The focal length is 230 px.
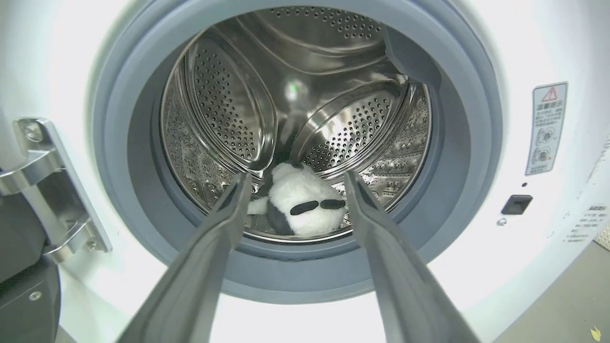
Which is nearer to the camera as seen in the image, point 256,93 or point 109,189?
point 109,189

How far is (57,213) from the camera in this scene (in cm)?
20.1

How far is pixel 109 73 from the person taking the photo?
0.15 meters

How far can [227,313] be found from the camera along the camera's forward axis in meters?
0.30

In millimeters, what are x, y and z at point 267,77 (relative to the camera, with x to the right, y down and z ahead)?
(-76, -196, 517)

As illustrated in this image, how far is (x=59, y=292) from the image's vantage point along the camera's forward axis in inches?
8.06

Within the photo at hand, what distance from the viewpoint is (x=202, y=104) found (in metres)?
0.53

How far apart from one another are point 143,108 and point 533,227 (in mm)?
367

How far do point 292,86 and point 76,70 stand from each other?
16.33 inches

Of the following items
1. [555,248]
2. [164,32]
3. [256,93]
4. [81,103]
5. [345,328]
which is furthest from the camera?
[256,93]

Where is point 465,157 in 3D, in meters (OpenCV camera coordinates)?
(0.136, -0.006, 0.189)

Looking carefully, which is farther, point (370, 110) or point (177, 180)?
point (370, 110)

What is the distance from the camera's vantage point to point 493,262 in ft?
0.81

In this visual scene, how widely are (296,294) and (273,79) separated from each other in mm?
426

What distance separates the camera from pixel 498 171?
194mm

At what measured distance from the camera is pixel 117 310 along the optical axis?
0.26 m

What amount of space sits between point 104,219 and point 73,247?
0.03 meters

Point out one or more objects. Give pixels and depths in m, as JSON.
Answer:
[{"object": "steel drum", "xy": [228, 110], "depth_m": 0.540}]
